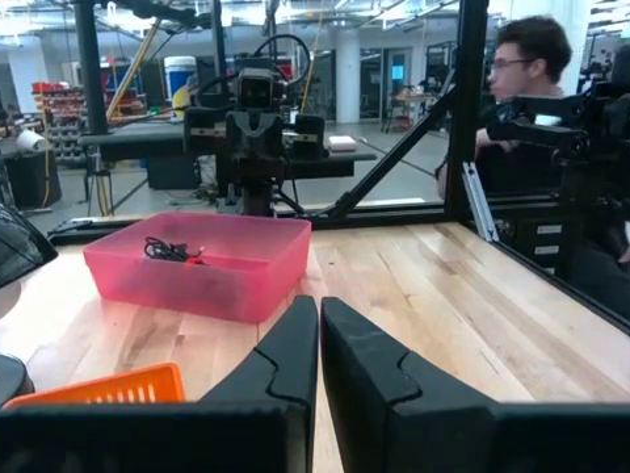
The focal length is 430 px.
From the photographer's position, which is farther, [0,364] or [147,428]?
[0,364]

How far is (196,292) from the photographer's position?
1.519ft

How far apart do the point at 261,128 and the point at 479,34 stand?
405 mm

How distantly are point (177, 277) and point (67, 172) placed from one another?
3331mm

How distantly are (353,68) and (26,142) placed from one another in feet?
8.612

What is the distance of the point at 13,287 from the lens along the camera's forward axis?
229mm

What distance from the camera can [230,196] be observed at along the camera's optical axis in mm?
651

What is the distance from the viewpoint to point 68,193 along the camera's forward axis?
319.1cm

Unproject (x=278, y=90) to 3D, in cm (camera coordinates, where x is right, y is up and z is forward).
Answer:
(-4.6, 18.2, 52.9)

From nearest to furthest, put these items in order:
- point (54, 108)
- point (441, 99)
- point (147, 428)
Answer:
point (147, 428) → point (441, 99) → point (54, 108)

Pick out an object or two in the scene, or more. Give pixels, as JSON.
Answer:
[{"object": "person", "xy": [538, 79]}]

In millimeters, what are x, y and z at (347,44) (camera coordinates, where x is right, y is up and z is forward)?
(253, 1557, 3483)

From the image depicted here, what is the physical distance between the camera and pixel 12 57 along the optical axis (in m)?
3.197

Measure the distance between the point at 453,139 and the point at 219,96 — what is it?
0.409 meters

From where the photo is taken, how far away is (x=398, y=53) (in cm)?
353.0

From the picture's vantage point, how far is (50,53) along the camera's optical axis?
10.571 feet

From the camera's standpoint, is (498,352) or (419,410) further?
(498,352)

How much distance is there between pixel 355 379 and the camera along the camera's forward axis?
0.242 feet
